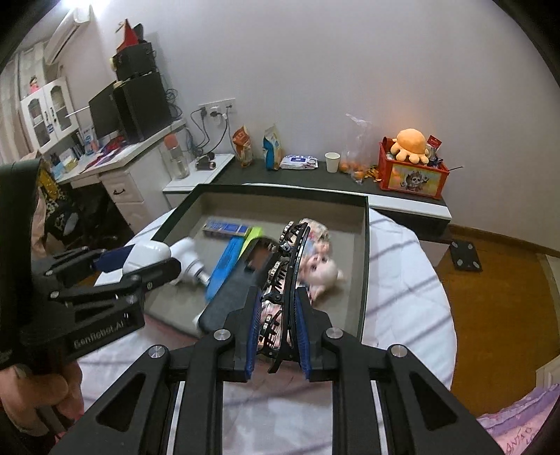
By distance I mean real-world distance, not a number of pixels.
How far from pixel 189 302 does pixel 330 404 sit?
0.672 ft

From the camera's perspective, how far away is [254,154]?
3.906 ft

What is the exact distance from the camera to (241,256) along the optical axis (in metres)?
0.260

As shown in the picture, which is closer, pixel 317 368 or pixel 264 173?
pixel 317 368

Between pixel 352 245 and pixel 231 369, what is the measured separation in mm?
259

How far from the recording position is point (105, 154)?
3.181ft

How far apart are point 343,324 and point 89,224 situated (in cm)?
178.4

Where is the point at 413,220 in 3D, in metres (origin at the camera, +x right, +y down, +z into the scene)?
(0.601, -0.084, 0.806)

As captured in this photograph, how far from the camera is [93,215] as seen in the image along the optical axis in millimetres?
1207

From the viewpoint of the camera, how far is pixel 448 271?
953 mm

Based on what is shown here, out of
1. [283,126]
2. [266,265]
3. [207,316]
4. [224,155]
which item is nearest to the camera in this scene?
[207,316]

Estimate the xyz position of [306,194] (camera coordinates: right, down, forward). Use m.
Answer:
(0.044, -0.066, 0.305)

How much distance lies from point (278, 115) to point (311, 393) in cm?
114.0

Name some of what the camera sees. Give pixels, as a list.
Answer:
- thin black hairband [290,265]

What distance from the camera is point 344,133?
955 mm

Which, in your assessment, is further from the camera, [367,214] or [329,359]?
[367,214]

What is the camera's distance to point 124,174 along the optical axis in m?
0.823

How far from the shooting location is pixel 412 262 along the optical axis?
0.831 feet
